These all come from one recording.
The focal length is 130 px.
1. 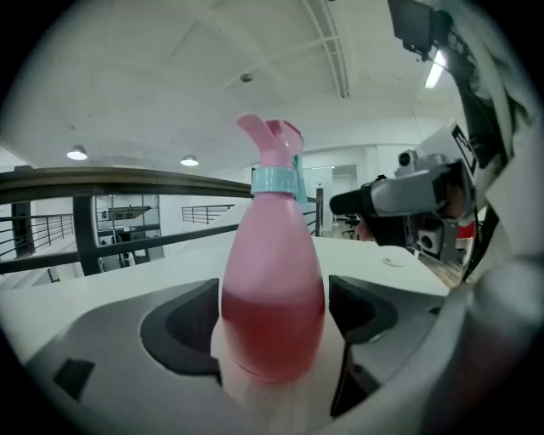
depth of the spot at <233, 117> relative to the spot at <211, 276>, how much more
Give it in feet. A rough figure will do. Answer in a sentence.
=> The spot at <233, 117> sits deeper in the scene than the spot at <211, 276>, by 8 ft.
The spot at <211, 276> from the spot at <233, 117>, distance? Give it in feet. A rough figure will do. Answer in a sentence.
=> Measured in 3D, the distance from the spot at <211, 276> to the spot at <233, 117> is 12 ft.
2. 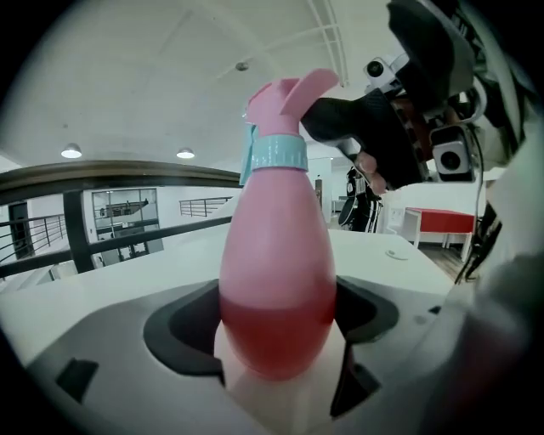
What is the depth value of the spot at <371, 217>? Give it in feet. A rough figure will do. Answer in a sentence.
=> The camera is separated from the spot at <371, 217> by 4 ft.
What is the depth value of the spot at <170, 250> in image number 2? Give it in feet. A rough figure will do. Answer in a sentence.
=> From the look of it, the spot at <170, 250> in image number 2 is 1 ft from the camera.
